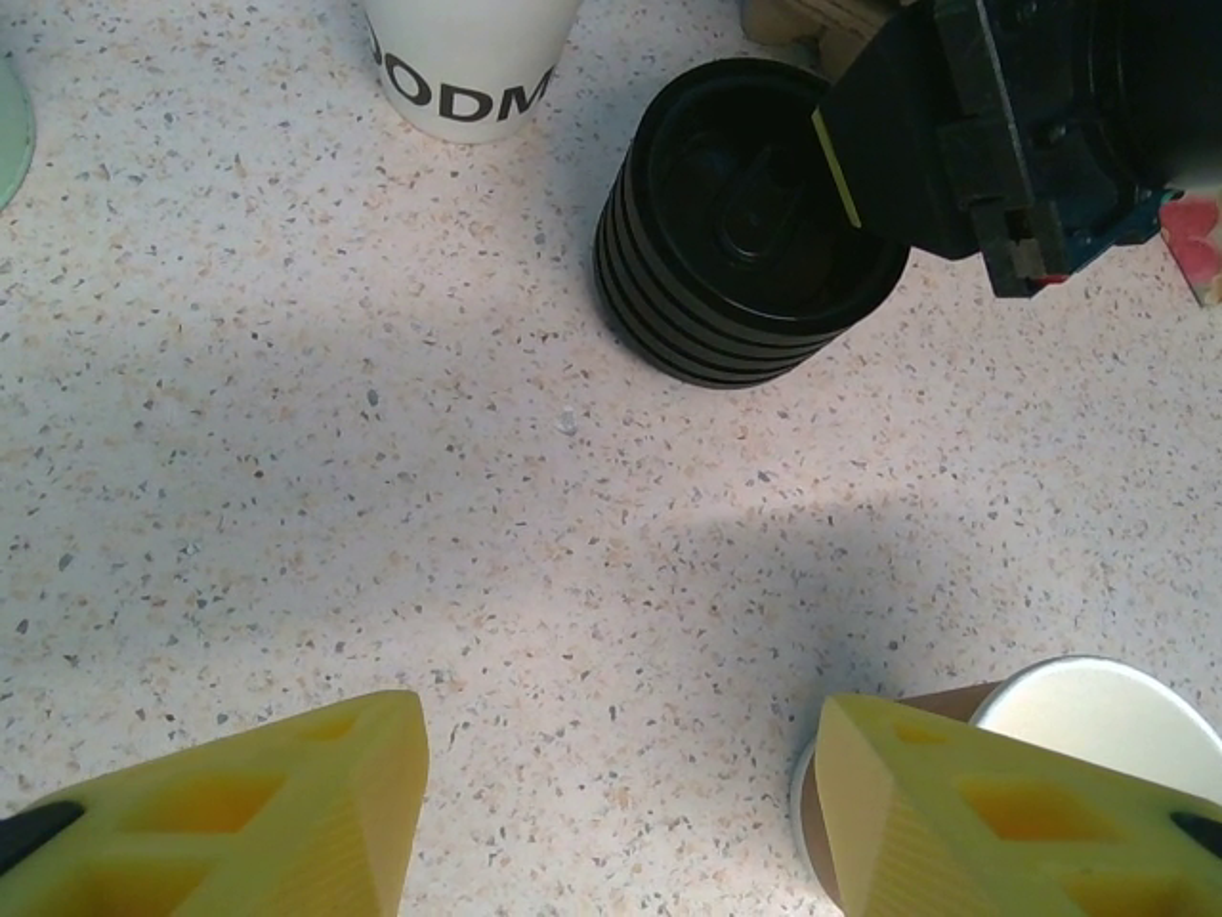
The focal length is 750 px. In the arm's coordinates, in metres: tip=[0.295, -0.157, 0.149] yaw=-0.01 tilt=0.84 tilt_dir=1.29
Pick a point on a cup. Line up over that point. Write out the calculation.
Cup: pixel (464, 65)
Where the gripper would land: (489, 719)
Gap right in the image ≈ -0.025 m
Gap up in the image ≈ 0.195 m
Image right, in the arm's axes = (cos(yaw), sin(yaw)) = (cos(-0.01), sin(-0.01)) = (1.000, -0.010)
Image up, in the arm's axes = (-sin(yaw), cos(yaw)) = (0.010, 1.000)
Move = gap right × image right + gap up × image up = -0.025 × (1.000, -0.010) + 0.195 × (0.010, 1.000) = (-0.023, 0.195) m
Target = tip + move = (0.295, -0.157) + (-0.023, 0.195) = (0.272, 0.038) m
Length of the move = √((-0.023)² + 0.195²) = 0.196 m
Lined up before moving (within 0.02 m)? 0.196 ≥ 0.02, so no
